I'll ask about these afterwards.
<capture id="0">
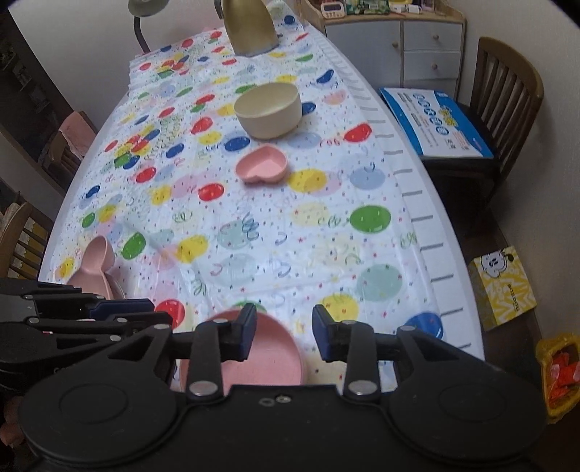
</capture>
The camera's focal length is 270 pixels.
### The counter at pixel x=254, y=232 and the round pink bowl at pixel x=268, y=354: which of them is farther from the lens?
counter

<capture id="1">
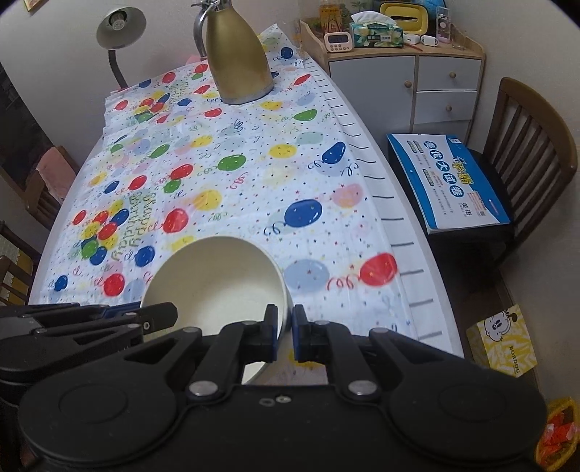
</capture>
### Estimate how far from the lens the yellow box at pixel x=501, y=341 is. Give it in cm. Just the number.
69.6

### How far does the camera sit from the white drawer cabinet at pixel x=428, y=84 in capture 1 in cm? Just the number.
67.2

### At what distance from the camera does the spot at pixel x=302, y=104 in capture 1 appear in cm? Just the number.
51.2

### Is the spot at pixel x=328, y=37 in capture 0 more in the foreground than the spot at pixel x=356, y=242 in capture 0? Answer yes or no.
No.

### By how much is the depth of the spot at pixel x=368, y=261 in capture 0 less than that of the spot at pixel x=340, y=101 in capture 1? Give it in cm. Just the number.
22.1

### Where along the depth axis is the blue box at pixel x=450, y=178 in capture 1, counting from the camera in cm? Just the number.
69.4

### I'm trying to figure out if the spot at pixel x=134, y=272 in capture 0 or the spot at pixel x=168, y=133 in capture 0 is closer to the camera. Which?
spot at pixel x=134, y=272 in capture 0

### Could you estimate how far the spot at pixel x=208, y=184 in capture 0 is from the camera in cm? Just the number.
39.2

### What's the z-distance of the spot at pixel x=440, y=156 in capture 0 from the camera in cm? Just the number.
67.0

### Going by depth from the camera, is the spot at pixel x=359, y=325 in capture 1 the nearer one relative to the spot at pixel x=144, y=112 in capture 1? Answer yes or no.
Yes.

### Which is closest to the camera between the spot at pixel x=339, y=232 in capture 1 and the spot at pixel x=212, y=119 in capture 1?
spot at pixel x=339, y=232 in capture 1

